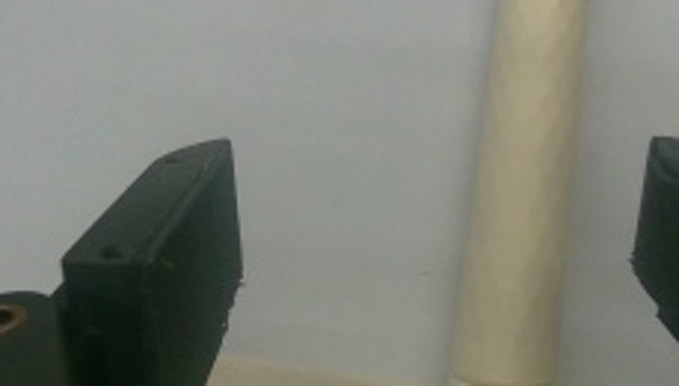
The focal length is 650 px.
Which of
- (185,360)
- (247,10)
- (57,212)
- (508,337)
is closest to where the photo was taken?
(185,360)

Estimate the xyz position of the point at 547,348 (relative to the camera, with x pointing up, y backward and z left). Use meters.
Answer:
(-0.032, -0.130, -0.043)

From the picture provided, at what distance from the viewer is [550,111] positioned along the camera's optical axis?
0.149 meters

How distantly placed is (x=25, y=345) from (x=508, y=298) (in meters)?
0.096

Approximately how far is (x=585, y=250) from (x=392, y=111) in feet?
0.198

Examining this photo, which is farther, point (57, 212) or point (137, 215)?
point (57, 212)

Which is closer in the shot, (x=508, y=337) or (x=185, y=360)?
(x=185, y=360)

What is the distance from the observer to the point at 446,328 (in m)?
0.138

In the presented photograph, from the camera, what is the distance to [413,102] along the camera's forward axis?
0.170m

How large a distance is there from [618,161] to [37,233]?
14.4 centimetres

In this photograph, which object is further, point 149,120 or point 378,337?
point 149,120

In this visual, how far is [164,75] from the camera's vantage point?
0.187m

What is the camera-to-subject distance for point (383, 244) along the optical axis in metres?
0.150

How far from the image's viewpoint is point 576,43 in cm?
15.9

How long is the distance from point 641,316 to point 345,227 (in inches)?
2.71

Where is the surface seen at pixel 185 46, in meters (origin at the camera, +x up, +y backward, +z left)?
(0.043, -0.192, 0.044)

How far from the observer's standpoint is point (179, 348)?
7.7 centimetres

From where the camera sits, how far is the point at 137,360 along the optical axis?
7.2cm

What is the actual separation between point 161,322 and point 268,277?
0.077 metres

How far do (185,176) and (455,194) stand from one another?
8.2 cm

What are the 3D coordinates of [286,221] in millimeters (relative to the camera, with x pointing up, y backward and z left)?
(-7, -157, 12)

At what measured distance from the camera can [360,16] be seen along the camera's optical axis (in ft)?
0.618

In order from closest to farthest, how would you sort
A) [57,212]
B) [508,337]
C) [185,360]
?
1. [185,360]
2. [508,337]
3. [57,212]
